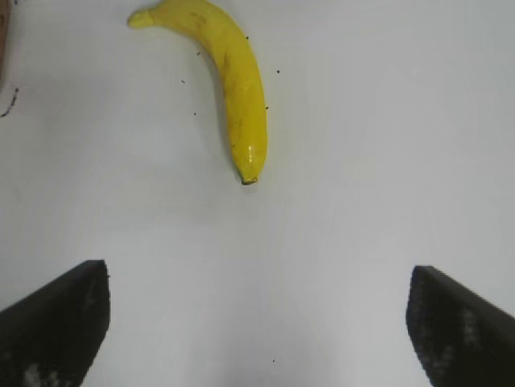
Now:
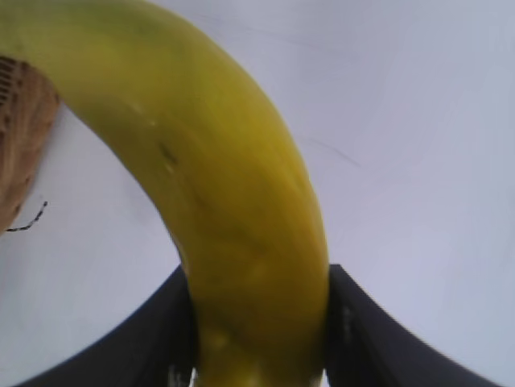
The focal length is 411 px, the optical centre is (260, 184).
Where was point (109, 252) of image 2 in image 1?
[73, 103]
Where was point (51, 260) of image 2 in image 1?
[28, 124]
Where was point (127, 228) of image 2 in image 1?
[81, 79]
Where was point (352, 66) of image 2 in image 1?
out of view
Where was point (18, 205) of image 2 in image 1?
out of view
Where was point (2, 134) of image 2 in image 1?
out of view
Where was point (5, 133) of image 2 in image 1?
out of view
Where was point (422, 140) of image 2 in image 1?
out of view
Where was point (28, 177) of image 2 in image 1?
out of view
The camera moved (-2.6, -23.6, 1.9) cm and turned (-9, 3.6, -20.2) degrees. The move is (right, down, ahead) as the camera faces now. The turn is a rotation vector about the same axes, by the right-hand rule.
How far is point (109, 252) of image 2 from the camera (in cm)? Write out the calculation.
Match in image 1: (73, 103)
Lens distortion: small
With the camera's turn undone = (73, 103) rotated by (9, -3.6, 20.2) degrees = (85, -40)
Disparity in y = -40 - 252 = -292 px
Pixels from centre = -40 - 184 = -224 px
Depth = (focal length · move down - pixels from centre · move ahead) / disparity = (411 · (-23.6) - (-224) · 1.9) / (-292) = (-9699.6 - (-425.6)) / (-292) = -9274 / (-292) = 31.8 cm
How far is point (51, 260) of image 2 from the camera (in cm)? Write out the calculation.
Match in image 1: (28, 124)
Lens distortion: small
With the camera's turn undone = (28, 124) rotated by (9, -3.6, 20.2) degrees = (30, -36)
Disparity in y = -36 - 260 = -296 px
Pixels from centre = -36 - 184 = -220 px
Depth = (focal length · move down - pixels from centre · move ahead) / disparity = (411 · (-23.6) - (-220) · 1.9) / (-296) = (-9699.6 - (-418)) / (-296) = -9281.6 / (-296) = 31.4 cm
